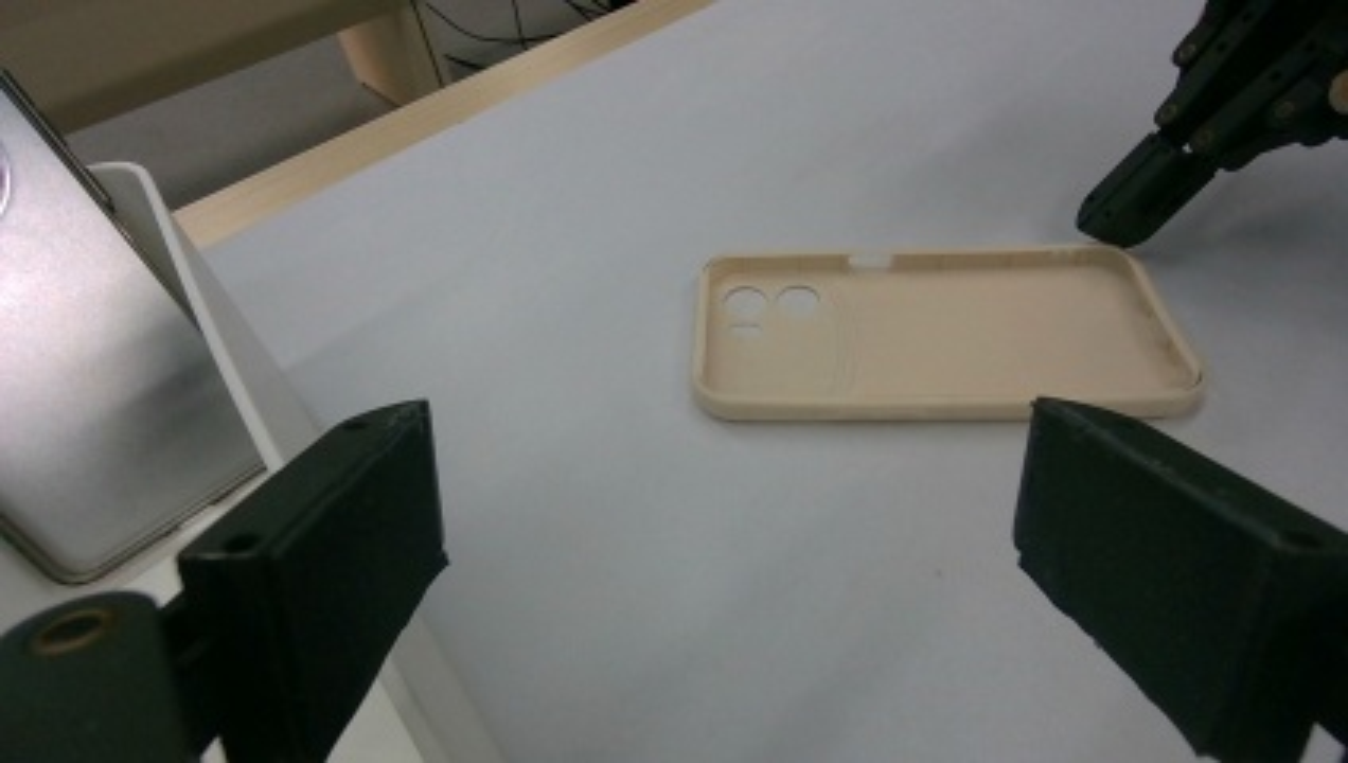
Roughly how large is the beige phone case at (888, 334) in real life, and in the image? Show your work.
True span ≈ 17.3 cm
Edges: (696, 339), (1173, 329)
Span in the image = √((1173 - 696)² + (339 - 329)²) = 477 px
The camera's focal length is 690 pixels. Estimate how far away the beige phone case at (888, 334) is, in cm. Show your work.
Depth = focal length · true span / span in the image = 690 · 17.3 / 477 = 25.0 cm
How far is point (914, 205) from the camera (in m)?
0.318
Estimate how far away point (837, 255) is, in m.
0.289
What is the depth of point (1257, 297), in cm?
26.1
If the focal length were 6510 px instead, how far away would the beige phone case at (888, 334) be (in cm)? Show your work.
Depth = focal length · true span / span in the image = 6510 · 17.3 / 477 = 236.1 cm
